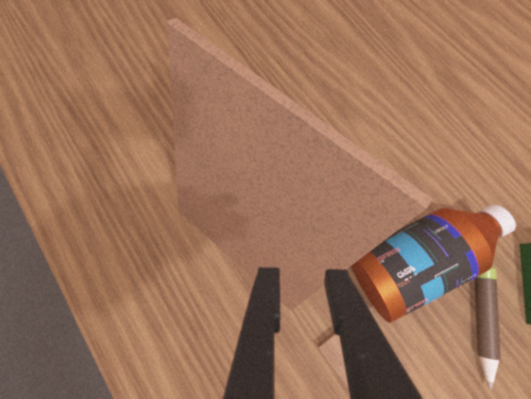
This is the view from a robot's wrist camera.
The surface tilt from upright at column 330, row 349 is 90 deg.
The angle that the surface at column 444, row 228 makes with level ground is 35 deg.
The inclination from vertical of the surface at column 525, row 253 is 0 deg.
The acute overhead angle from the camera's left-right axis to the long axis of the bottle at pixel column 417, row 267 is 27 deg.
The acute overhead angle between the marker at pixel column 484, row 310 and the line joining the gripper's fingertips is 86 deg.
